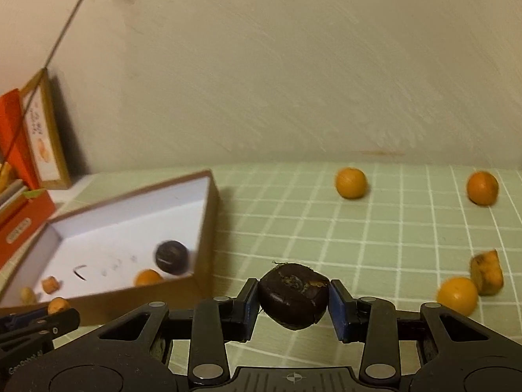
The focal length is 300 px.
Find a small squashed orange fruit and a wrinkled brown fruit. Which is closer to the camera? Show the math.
Small squashed orange fruit: pixel (483, 187), depth ≈ 29.1 cm
Wrinkled brown fruit: pixel (293, 294), depth ≈ 13.0 cm
Depths: 13.0 < 29.1
Closer to the camera: wrinkled brown fruit
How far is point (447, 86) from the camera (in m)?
0.346
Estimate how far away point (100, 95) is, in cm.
53.4
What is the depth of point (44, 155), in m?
0.632
